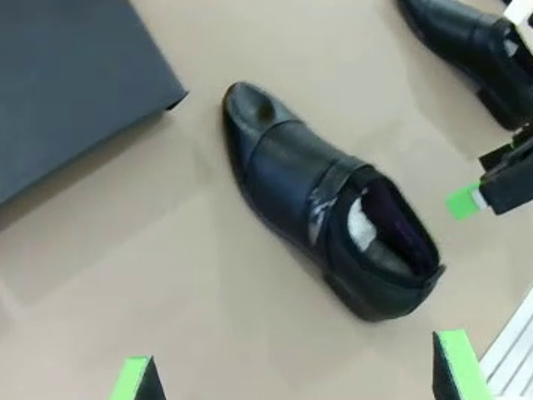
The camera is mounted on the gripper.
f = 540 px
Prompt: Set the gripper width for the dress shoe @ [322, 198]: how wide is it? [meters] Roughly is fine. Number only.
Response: 0.10

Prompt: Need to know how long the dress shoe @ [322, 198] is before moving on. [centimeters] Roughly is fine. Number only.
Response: 27

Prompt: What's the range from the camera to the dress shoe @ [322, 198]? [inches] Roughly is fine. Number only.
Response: 18

